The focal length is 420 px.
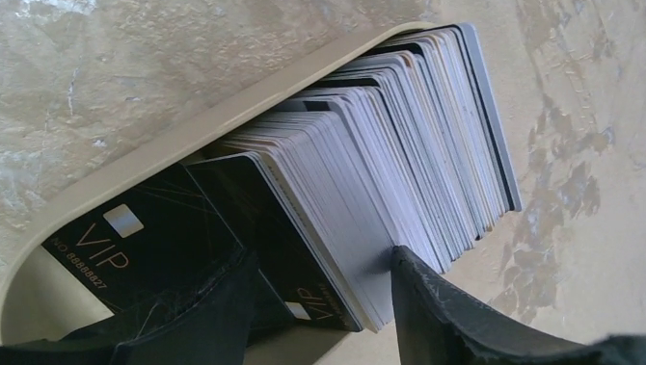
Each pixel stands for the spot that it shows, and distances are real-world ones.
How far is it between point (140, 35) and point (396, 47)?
0.090 meters

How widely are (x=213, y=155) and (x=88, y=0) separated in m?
0.066

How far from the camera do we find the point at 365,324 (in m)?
0.146

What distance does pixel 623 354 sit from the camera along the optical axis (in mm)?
32

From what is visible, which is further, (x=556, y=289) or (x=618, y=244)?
(x=618, y=244)

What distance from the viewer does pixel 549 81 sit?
0.863 ft

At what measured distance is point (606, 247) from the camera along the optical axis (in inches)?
13.88

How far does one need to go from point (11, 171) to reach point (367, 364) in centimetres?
19.5

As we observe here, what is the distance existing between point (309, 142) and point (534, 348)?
3.21 inches

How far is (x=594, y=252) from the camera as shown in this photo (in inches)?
13.55

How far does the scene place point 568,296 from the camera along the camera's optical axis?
337mm

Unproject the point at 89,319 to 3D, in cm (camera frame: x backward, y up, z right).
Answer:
(-15.8, -5.1, -8.8)

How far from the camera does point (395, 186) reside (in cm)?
14.1

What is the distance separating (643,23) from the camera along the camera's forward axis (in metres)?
0.304

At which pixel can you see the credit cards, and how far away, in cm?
(392,153), 13.8 cm

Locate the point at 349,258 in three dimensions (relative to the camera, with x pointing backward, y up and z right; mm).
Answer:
(-136, -25, 9)

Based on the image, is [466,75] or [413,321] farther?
[466,75]

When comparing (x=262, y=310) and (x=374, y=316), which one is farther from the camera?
(x=262, y=310)

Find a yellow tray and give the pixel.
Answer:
[172,143]
